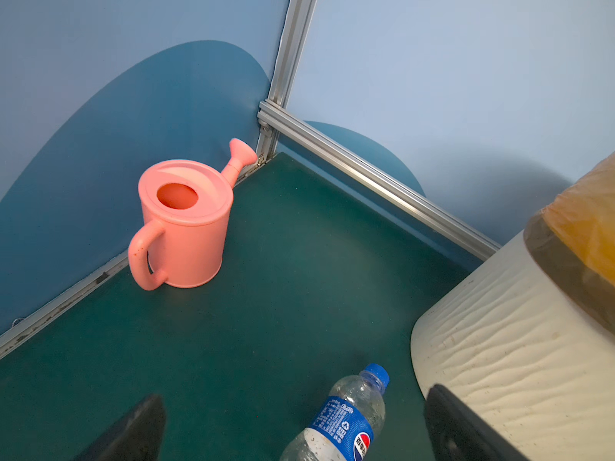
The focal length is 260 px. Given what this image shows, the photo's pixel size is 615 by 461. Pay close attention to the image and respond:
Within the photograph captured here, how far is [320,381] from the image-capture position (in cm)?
30.8

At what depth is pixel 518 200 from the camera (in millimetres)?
473

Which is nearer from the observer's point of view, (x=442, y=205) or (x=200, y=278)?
(x=200, y=278)

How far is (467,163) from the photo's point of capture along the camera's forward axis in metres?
0.48

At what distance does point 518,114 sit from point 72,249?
619 mm

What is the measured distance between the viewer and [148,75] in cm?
27.9

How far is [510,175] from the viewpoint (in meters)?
0.46

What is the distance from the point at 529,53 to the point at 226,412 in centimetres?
55.9

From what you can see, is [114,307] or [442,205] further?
[442,205]

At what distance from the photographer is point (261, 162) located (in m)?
0.61

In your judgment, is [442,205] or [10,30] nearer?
[10,30]

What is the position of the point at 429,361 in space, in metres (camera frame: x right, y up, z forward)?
(0.161, -0.164, 0.344)

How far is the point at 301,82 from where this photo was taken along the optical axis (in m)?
0.53

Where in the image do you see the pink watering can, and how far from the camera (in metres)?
[186,235], 0.257 metres

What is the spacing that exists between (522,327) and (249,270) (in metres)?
0.31

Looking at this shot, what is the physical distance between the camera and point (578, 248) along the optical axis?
0.22 metres

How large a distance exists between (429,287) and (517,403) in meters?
0.25

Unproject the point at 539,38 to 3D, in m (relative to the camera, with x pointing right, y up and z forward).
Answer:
(0.291, 0.226, 0.375)
